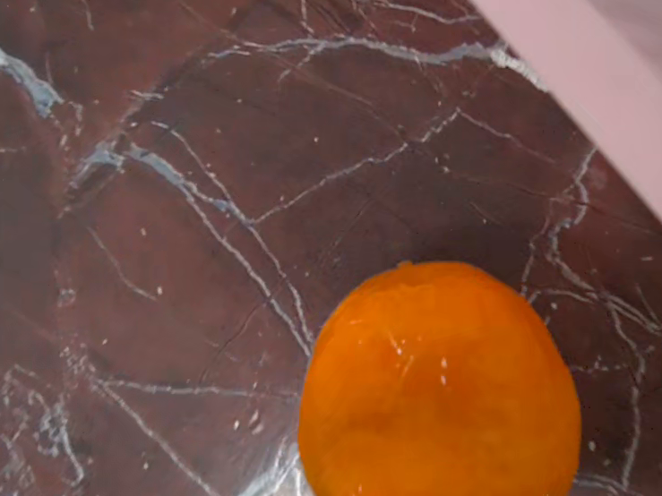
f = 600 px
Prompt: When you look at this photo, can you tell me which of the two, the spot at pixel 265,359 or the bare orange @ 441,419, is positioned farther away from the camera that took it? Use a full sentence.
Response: Of the spot at pixel 265,359 and the bare orange @ 441,419, the more remote from the camera is the spot at pixel 265,359.

